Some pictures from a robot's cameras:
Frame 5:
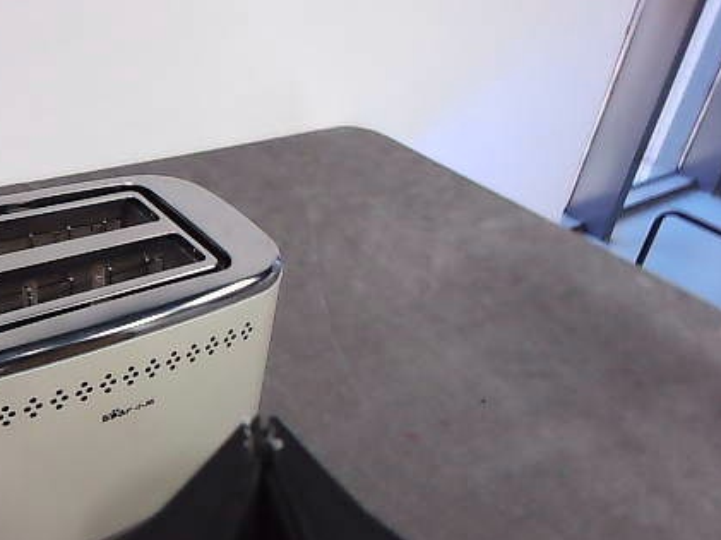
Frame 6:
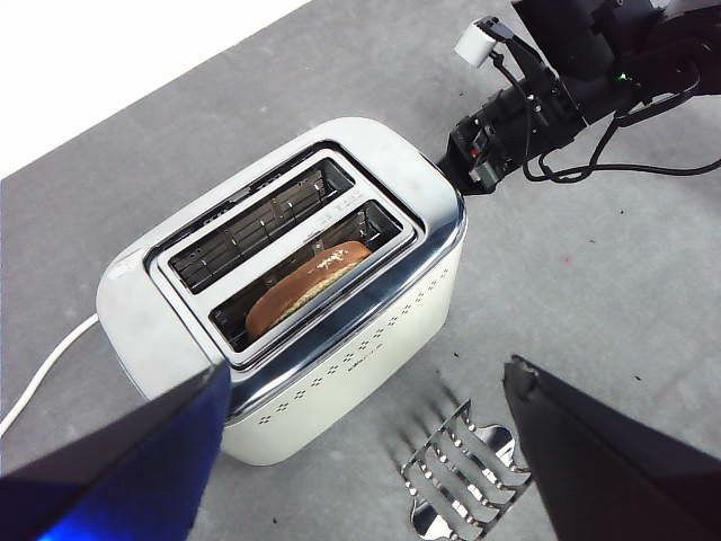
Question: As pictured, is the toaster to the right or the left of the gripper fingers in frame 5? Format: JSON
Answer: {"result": "left"}

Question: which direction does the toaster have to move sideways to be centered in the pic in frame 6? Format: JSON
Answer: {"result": "right"}

